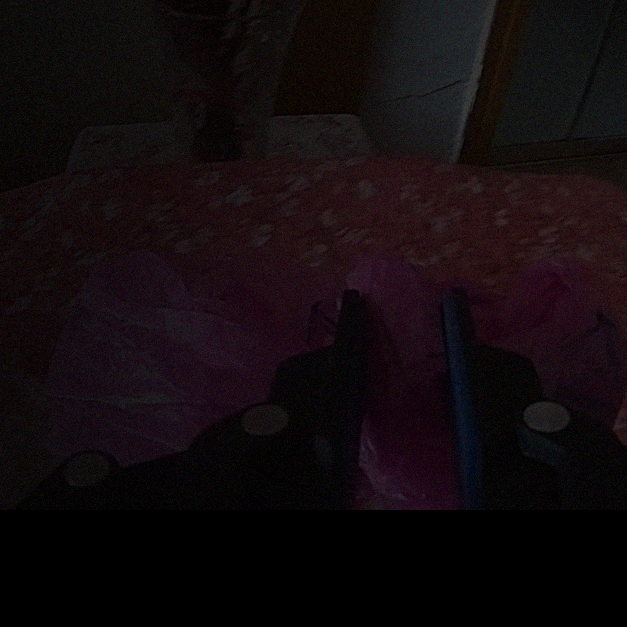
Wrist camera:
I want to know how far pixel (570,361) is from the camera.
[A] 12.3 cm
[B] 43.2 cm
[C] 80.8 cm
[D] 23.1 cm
A

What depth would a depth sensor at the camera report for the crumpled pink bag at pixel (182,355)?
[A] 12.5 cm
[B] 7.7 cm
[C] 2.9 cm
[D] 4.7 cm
A

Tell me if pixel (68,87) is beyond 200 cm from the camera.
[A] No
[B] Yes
A

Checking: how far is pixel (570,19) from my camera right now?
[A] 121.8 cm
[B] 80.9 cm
A

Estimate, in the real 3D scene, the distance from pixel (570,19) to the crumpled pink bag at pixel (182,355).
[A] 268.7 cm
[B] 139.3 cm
B

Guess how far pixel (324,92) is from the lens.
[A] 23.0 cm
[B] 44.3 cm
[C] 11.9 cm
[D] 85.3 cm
D

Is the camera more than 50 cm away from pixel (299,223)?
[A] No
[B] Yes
A

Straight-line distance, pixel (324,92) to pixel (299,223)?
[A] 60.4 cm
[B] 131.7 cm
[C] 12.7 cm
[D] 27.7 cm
A

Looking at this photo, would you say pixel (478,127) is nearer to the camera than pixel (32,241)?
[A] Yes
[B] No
B

